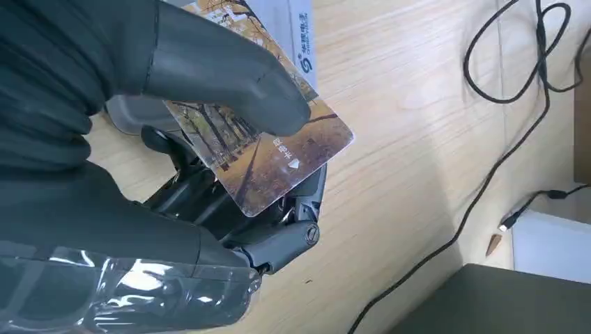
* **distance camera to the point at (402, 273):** 0.322 m.
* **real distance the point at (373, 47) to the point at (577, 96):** 0.417 m.
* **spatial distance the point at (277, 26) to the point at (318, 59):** 0.038 m.
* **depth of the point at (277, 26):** 0.202 m.
